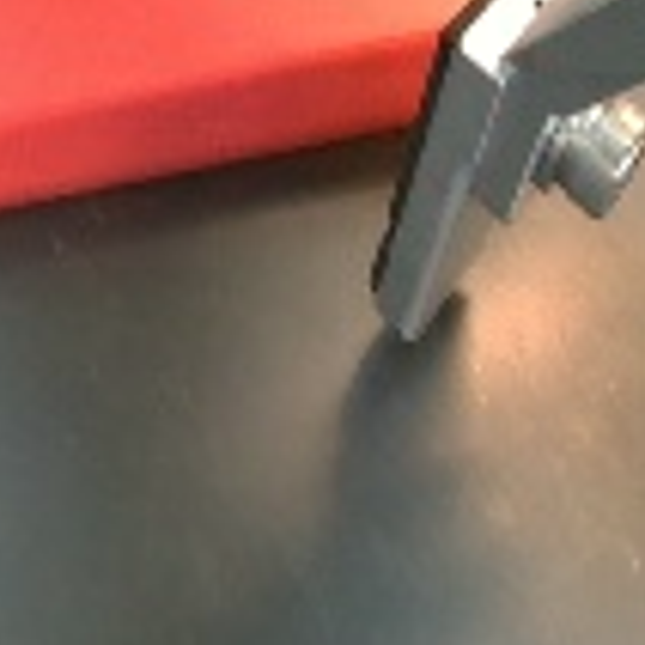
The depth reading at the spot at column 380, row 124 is 15.6 centimetres.
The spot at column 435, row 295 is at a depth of 13.1 centimetres.
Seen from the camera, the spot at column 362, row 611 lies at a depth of 12.0 centimetres.
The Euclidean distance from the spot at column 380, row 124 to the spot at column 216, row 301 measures 3.7 centimetres.
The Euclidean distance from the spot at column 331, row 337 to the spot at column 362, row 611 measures 3.1 centimetres.
